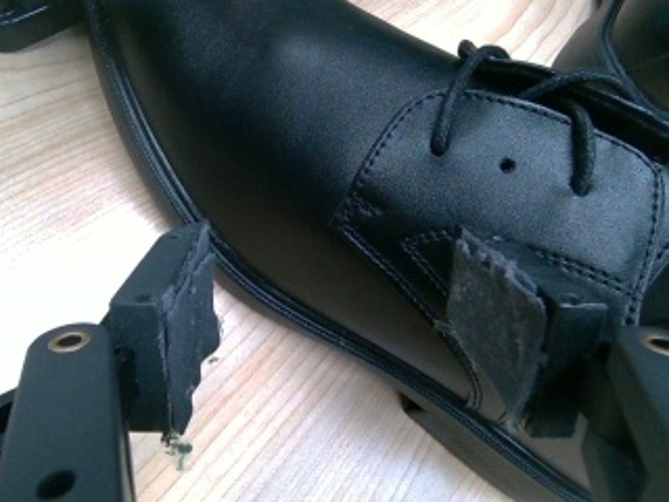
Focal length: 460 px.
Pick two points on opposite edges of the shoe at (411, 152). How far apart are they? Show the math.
Real size ≈ 10.0 cm
Edges: (284, 317), (491, 49)
Size in the image = √((491 − 284)² + (317 − 49)²) = 339 px
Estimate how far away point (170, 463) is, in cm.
14.3
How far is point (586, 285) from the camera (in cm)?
8.7
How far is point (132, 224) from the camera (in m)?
0.163
